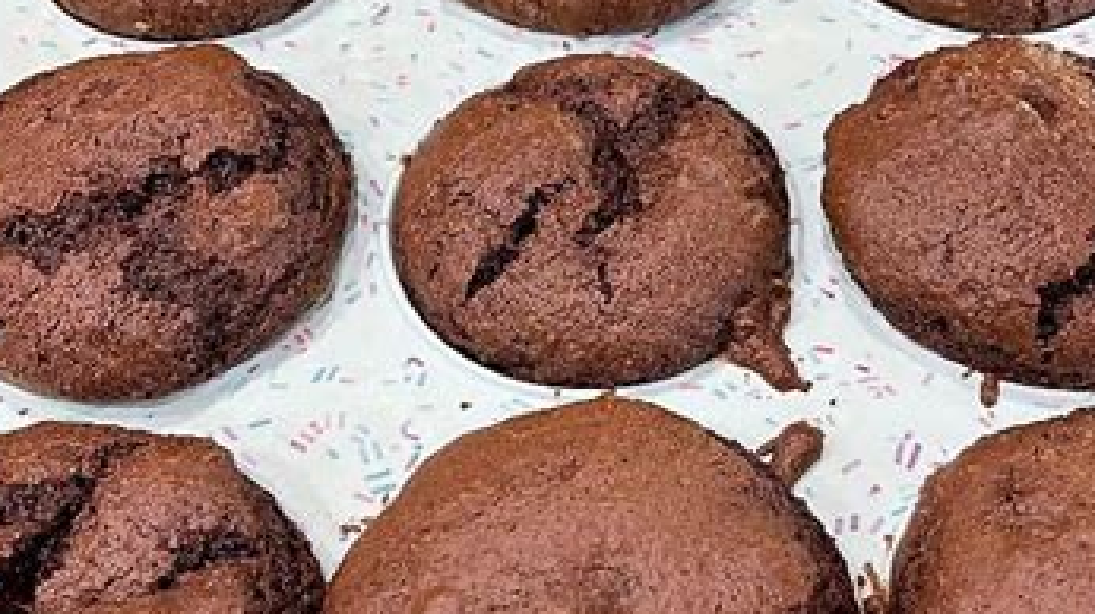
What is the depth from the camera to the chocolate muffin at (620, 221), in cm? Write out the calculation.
Edges: (389, 221), (791, 221)
True size across the view ~ 7.2 cm
Size in pixels = 791 - 389 = 402 px
Focal length ~ 1490 px
Distance = focal length * true size / size in pixels = 1490 * 7.2 / 402 = 26.7 cm
